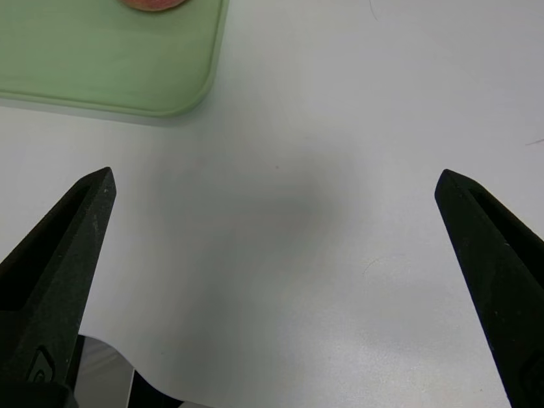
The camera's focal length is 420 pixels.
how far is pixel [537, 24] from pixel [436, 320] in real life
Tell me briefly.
From pixel [436, 320] to pixel [537, 24] it is 7.3 inches.
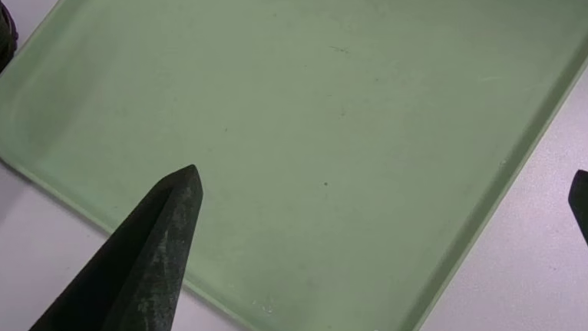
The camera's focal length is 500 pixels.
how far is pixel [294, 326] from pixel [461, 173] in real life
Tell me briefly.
From pixel [461, 173] to pixel [294, 326] it is 5.1 inches.
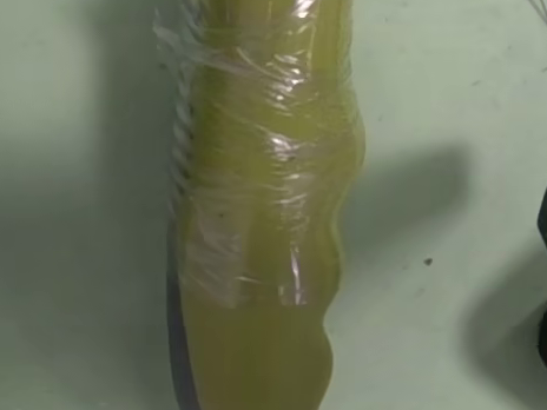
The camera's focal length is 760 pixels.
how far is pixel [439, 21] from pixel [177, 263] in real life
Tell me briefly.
From pixel [177, 263] to pixel [439, 21] it is 2.4 inches.
